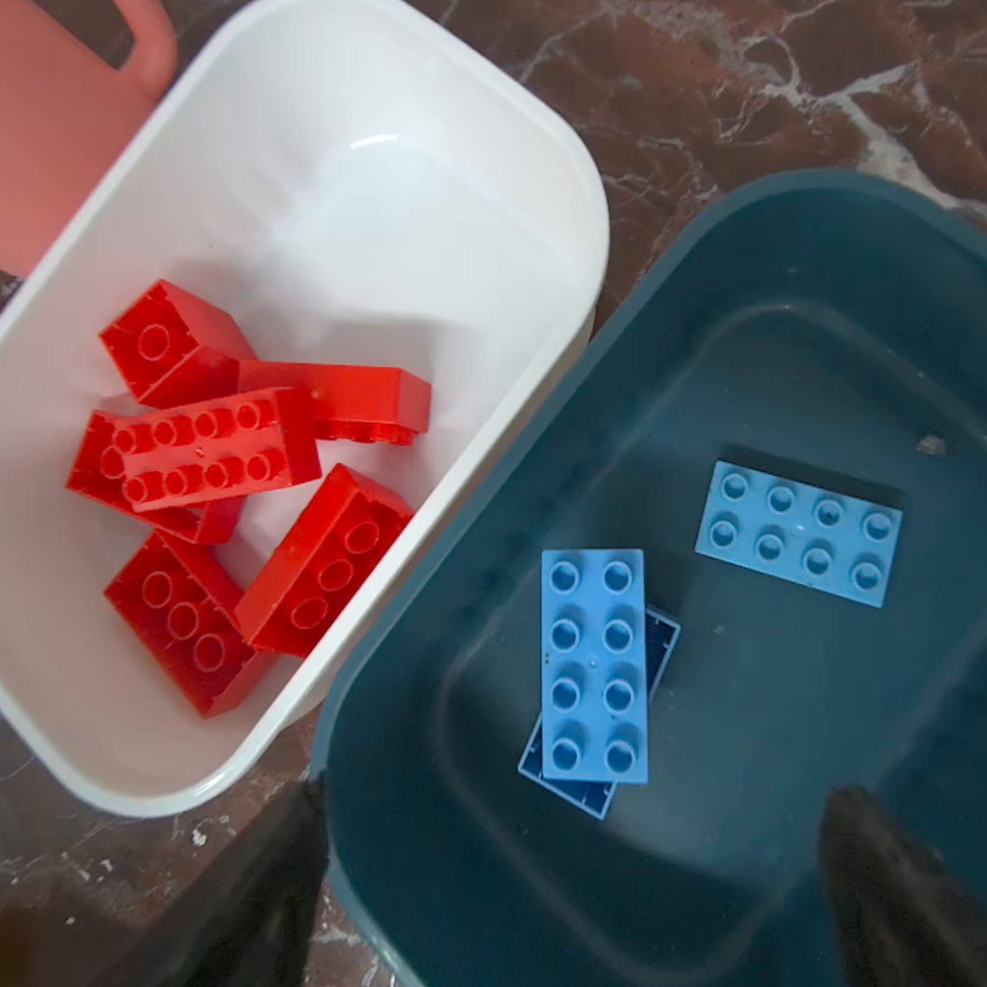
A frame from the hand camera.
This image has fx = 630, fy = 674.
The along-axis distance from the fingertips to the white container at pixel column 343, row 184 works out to 22.8 cm.
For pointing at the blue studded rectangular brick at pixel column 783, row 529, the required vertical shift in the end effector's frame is down.
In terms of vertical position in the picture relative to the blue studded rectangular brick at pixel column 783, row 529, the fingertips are further down.
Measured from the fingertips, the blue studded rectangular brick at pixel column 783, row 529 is 14.7 cm away.
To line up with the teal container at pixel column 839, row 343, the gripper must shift right.
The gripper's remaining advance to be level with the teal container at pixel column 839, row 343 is 15.8 cm.
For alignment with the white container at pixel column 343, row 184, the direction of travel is left.
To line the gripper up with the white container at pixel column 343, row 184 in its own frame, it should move 9.2 cm to the left and 6.3 cm up.
